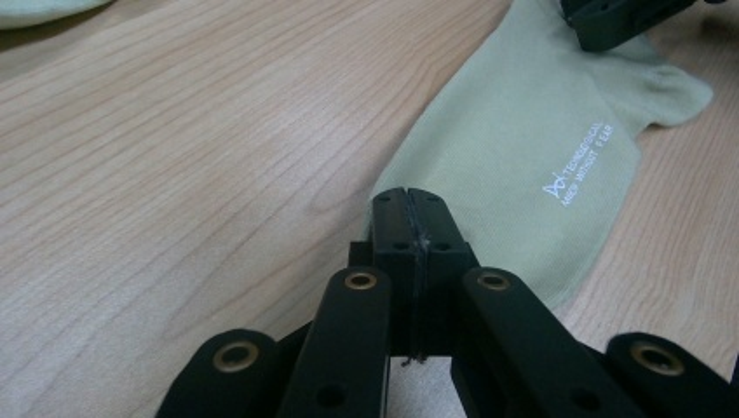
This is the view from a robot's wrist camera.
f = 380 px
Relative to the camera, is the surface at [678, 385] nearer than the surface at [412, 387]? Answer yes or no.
Yes

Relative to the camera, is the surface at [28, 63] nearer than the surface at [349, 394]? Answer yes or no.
No

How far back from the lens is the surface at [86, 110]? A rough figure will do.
Around 12 centimeters

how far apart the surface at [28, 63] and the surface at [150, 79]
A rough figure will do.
Around 4 centimeters

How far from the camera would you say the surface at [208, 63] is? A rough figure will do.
Around 13 centimeters

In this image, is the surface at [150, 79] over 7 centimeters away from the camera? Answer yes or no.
Yes

